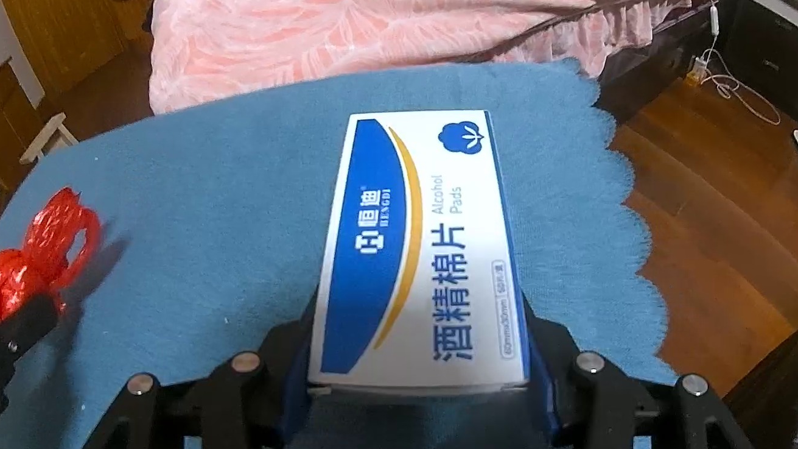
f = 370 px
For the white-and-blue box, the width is 5.2 centimeters.
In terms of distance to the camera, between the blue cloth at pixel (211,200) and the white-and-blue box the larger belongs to the blue cloth.
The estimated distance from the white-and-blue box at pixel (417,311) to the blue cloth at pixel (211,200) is 15.2 centimeters.
